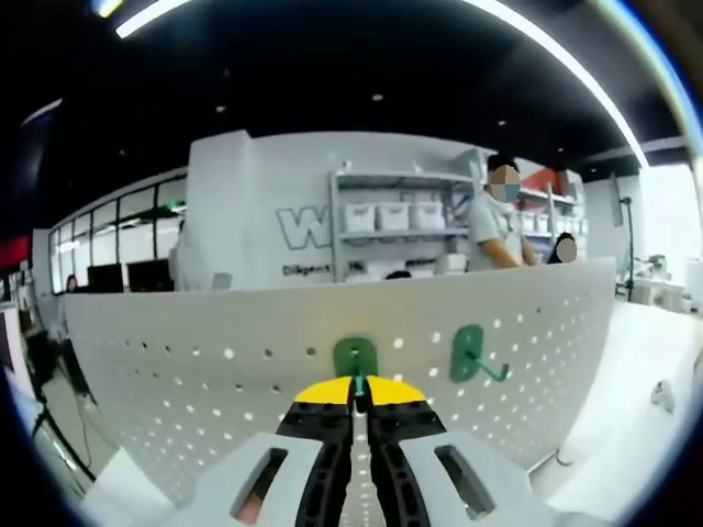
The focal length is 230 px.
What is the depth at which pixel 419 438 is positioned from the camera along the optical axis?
0.052m

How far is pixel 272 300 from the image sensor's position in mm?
121

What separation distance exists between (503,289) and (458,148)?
132.14 inches

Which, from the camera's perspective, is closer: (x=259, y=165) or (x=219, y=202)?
(x=219, y=202)

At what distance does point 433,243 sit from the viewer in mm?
2686

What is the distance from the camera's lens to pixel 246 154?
221.4cm

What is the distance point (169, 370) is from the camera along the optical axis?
11.5cm

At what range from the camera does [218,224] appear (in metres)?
2.180

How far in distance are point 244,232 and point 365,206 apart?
131.4cm

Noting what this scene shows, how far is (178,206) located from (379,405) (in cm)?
379.5

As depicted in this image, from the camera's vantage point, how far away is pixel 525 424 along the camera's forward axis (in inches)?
6.56

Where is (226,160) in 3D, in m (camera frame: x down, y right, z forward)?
(-1.204, -1.432, 2.135)

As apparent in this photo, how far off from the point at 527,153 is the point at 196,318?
13.983ft

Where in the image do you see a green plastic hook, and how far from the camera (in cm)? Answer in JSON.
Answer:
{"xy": [355, 357], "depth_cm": 12.6}

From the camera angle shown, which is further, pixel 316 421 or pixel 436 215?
pixel 436 215

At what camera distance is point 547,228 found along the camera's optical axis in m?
2.443

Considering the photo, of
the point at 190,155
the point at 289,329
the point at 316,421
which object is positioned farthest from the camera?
the point at 190,155

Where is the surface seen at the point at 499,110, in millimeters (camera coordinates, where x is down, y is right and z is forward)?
(-1900, 1736, 1922)
